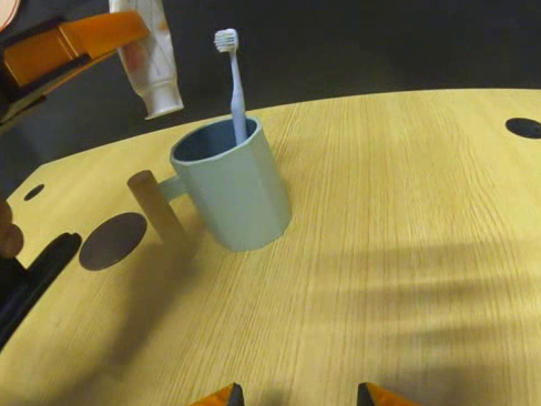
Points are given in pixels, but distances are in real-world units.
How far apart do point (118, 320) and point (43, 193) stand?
45.4 cm

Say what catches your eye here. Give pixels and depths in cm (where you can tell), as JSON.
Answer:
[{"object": "toothpaste", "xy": [146, 32]}, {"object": "mug-shaped cup", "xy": [233, 182], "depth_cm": 27.0}, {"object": "dark round coaster", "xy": [112, 241], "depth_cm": 38.5}, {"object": "toothbrush", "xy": [233, 82]}]

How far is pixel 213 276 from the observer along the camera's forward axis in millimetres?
294

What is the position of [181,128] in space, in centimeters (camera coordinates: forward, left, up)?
(60.1, 14.9, 14.9)

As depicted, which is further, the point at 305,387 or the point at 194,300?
the point at 194,300

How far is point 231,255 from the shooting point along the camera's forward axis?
309 mm

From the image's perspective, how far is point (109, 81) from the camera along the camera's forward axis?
567 mm

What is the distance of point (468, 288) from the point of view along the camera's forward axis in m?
0.213

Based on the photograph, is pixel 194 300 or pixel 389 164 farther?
pixel 389 164

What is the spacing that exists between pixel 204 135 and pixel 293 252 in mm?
132

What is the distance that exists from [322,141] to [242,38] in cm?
22.0

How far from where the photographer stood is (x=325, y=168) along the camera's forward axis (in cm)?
38.3

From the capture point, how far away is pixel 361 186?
0.341 meters

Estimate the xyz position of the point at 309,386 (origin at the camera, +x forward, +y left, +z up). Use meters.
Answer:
(0.188, -0.023, -0.121)

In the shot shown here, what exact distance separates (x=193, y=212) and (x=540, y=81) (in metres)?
0.532

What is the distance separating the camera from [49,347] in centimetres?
27.5

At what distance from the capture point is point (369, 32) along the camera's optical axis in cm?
44.0

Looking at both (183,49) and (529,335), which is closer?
(529,335)
